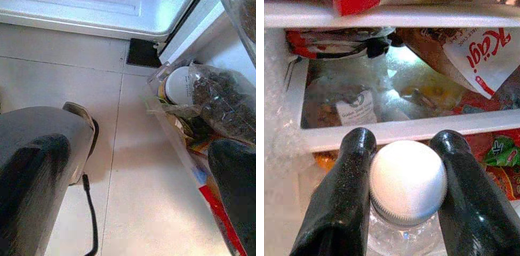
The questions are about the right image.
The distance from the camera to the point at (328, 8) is 17 centimetres.
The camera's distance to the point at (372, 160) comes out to 8 centimetres.
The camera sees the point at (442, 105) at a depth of 46 centimetres.
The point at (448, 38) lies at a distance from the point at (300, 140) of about 29 centimetres.
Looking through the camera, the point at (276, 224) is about 26 centimetres away.
